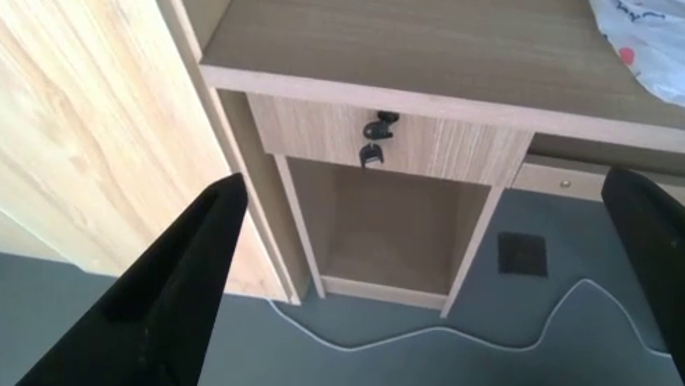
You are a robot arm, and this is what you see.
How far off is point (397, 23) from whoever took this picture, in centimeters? 45cm.
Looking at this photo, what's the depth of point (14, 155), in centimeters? 61cm.
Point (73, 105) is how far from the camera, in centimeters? 50cm.
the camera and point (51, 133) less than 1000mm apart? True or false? True.
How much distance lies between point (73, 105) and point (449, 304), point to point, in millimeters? 709mm.
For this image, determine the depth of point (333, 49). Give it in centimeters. 43cm.
